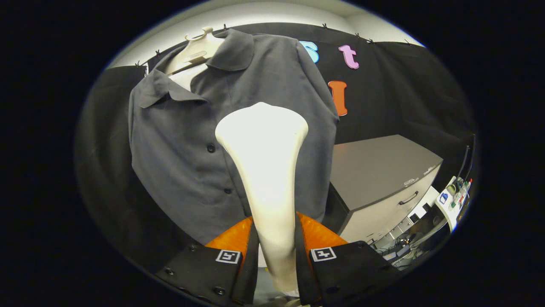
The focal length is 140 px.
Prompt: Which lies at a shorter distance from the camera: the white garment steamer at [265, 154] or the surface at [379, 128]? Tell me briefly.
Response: The white garment steamer at [265, 154] is closest.

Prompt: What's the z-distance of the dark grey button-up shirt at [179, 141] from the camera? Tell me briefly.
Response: Roughly 8.0 inches from the viewpoint.

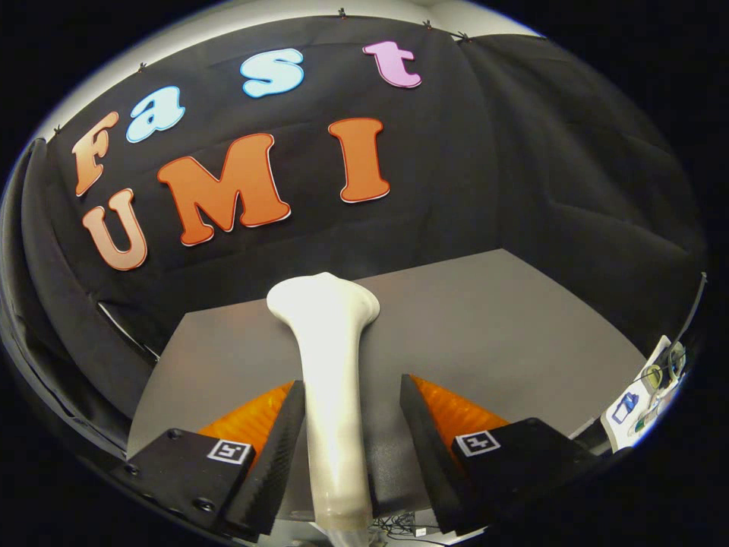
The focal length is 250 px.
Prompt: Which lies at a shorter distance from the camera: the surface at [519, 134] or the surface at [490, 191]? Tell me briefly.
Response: The surface at [519, 134] is closest.

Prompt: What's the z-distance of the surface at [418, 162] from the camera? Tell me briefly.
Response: Roughly 31.2 inches from the viewpoint.

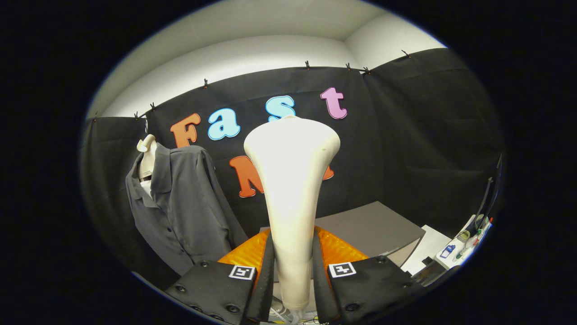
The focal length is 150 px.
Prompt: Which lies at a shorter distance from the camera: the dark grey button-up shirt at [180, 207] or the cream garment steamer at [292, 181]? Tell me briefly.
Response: The cream garment steamer is closest.

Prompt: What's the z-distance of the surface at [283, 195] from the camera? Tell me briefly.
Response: Roughly 4.3 inches from the viewpoint.

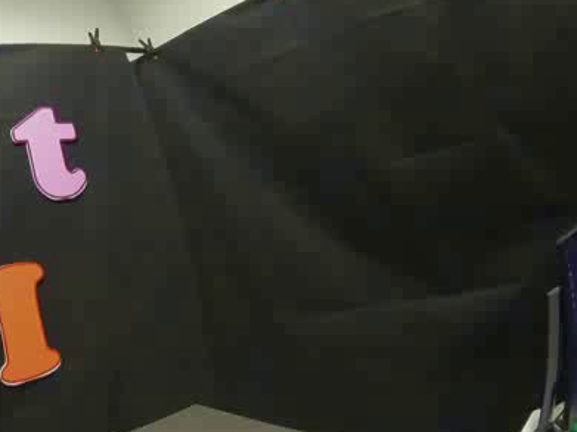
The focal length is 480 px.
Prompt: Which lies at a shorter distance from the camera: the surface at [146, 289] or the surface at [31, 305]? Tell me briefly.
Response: The surface at [31, 305] is closest.

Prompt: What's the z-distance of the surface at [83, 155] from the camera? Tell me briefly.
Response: Roughly 50.3 inches from the viewpoint.

